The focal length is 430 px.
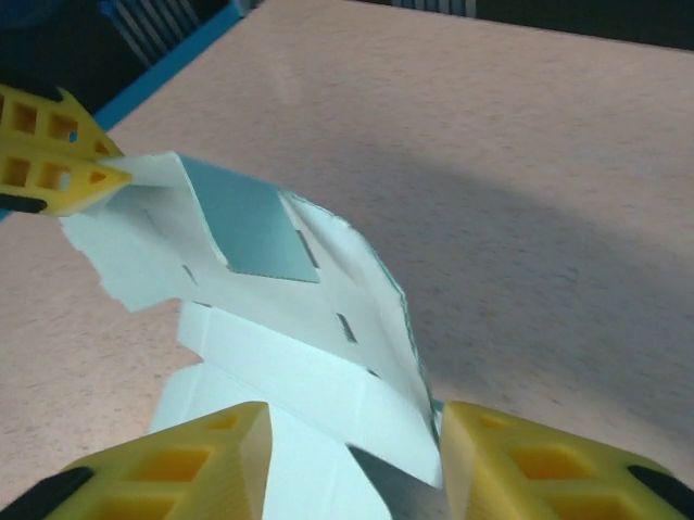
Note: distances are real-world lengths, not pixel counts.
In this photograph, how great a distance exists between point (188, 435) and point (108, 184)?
0.144 metres

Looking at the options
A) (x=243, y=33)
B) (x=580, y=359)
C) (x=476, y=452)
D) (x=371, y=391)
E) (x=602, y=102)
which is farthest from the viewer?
(x=243, y=33)

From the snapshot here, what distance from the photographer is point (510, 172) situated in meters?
0.363

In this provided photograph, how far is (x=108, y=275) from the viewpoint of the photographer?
0.310 meters

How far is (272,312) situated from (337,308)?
6.7 centimetres

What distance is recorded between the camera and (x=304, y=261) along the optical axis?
0.134 metres

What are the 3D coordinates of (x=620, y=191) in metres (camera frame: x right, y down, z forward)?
(0.210, -0.053, 0.323)

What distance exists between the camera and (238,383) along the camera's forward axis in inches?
10.96

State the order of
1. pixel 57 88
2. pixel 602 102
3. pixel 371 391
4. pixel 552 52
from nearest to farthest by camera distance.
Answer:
pixel 57 88 → pixel 371 391 → pixel 602 102 → pixel 552 52

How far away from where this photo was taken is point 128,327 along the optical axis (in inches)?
15.44

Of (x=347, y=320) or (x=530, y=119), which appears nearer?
(x=347, y=320)

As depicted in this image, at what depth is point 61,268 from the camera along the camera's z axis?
466 millimetres

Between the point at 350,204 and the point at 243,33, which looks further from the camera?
the point at 243,33

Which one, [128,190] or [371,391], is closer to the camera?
[371,391]

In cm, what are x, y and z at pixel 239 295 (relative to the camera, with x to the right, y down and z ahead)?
(-6.5, 2.2, 25.7)

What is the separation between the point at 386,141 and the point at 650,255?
0.247 m

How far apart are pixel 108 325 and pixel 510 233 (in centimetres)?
37.0

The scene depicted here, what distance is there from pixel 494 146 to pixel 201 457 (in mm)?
377

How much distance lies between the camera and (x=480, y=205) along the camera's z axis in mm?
354

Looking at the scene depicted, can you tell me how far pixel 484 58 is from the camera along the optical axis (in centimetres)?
45.3

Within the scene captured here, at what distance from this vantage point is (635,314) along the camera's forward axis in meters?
0.273

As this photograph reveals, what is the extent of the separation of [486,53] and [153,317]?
43.4 cm

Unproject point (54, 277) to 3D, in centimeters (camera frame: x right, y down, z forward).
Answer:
(-32.0, 1.9, 46.2)
